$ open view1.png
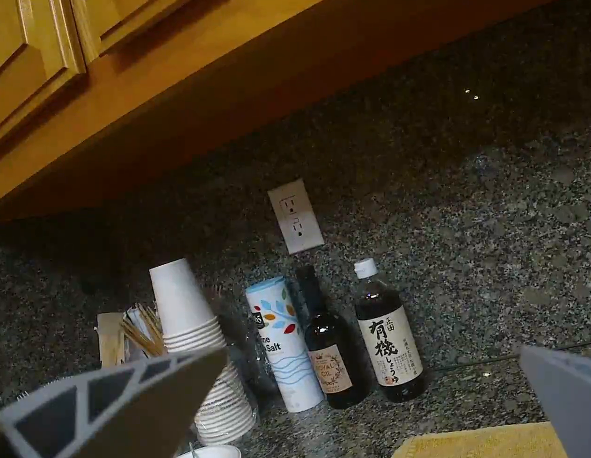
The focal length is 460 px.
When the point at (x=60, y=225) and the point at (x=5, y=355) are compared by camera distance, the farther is the point at (x=60, y=225).
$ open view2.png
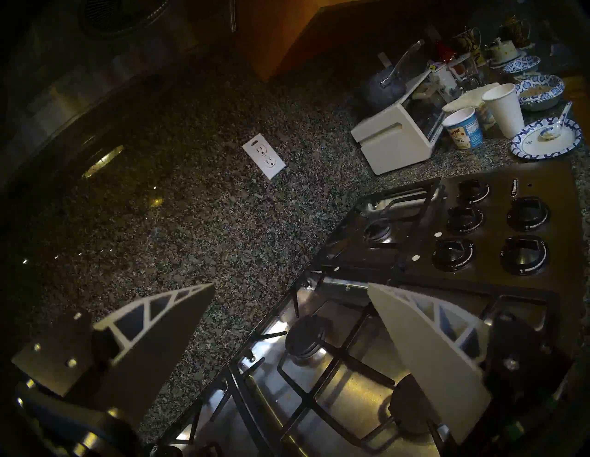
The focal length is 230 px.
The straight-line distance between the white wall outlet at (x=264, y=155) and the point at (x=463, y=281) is 20 inches.
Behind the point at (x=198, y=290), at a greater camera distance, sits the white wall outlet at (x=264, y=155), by 20 inches.
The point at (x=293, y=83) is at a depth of 26 inches.
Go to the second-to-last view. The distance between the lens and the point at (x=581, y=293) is 22 inches.
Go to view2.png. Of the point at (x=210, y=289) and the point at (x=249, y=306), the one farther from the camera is the point at (x=249, y=306).
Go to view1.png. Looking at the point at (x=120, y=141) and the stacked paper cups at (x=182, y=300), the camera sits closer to the point at (x=120, y=141).
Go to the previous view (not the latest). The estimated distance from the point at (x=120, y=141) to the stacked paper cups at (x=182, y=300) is 10 inches.
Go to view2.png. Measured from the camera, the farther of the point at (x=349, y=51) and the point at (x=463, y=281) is the point at (x=349, y=51).
